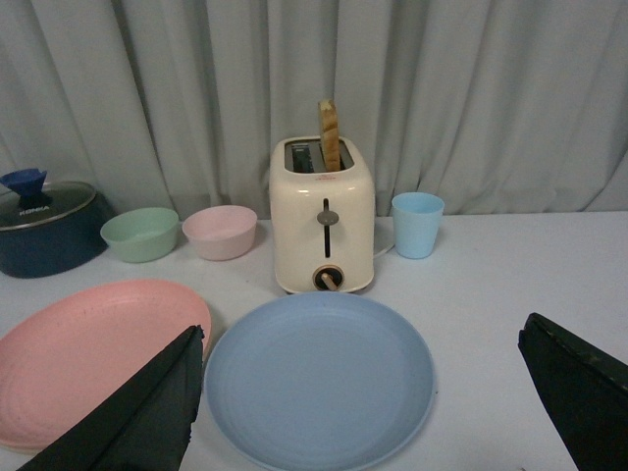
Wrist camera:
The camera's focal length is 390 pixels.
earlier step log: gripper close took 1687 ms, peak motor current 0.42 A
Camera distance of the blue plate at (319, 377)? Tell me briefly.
Close to 0.402 meters.
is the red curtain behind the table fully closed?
The curtain behind the table is grey, not red, and it covers the whole background.
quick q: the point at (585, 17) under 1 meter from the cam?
Yep.
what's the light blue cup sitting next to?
It's next to the cream toaster, on the toaster's right side.
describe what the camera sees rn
A white table against a grey curtain holds a cream toaster with a slice of bread sticking out, a pink plate and a blue plate, green and pink bowls, a light blue cup and a dark blue lidded pot, with black gripper fingers at the edges.
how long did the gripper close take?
1687 ms
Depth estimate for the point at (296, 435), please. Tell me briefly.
The camera is 0.348 meters from the point at (296, 435).
